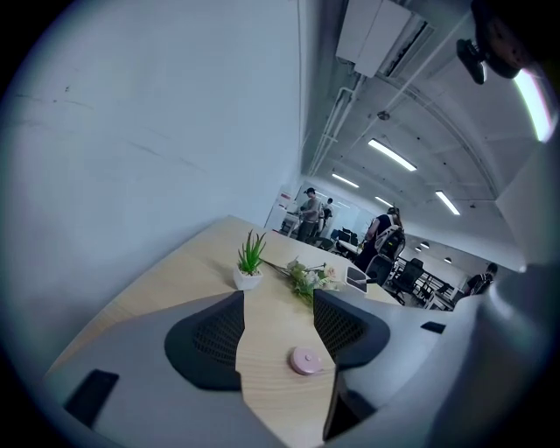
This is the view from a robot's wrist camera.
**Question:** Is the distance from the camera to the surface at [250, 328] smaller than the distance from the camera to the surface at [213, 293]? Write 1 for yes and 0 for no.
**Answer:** 1

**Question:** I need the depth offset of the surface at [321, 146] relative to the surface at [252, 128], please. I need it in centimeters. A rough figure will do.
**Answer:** 243 cm.

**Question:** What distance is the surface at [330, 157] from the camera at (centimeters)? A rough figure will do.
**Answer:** 412 cm.

